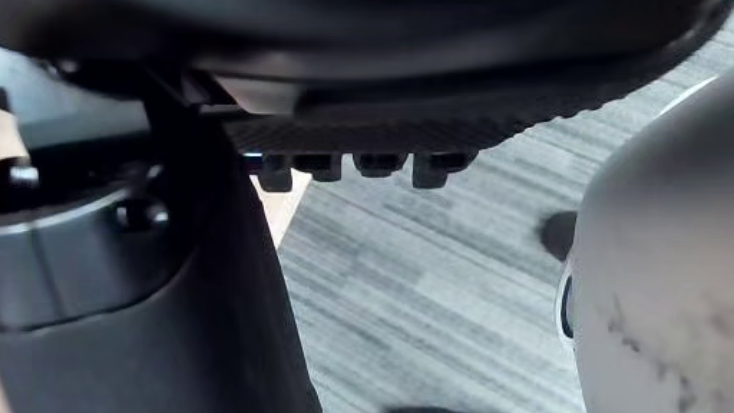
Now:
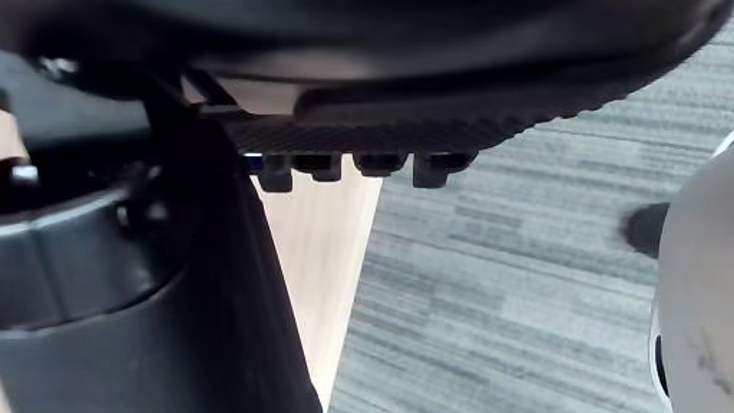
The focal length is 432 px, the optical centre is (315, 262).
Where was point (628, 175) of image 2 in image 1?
[555, 180]
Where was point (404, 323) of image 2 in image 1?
[323, 281]
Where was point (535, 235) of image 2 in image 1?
[462, 220]
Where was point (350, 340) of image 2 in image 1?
hidden
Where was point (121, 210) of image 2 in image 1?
on the gripper
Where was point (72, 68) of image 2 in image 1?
on the gripper
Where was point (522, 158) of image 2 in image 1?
hidden
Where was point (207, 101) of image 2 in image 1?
on the gripper
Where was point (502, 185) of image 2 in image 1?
hidden
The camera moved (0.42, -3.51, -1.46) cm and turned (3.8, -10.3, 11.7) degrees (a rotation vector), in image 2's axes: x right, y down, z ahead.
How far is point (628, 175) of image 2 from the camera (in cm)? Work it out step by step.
Match in image 1: (555, 180)
Lens distortion: small
With the camera's turn undone = (555, 180) rotated by (-3.8, 10.3, -11.7) degrees = (641, 141)
Shift in y = 141 - 175 = -34 px
Pixels from centre = 141 - 262 = -121 px
Depth = (focal length * move down - pixels from centre * move ahead) / shift = (432 * (-3.51) - (-121) * (-1.46)) / (-34) = (-1516.32 - 176.66) / (-34) = -1692.98 / (-34) = 49.8 cm
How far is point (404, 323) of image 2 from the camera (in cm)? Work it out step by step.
Match in image 1: (323, 281)
Lens distortion: small
With the camera's turn undone = (323, 281) rotated by (-3.8, 10.3, -11.7) degrees = (408, 300)
Shift in y = 300 - 323 = -23 px
Pixels from centre = 300 - 262 = 38 px
Depth = (focal length * move down - pixels from centre * move ahead) / shift = (432 * (-3.51) - 38 * (-1.46)) / (-23) = (-1516.32 - (-55.48)) / (-23) = -1460.84 / (-23) = 63.5 cm
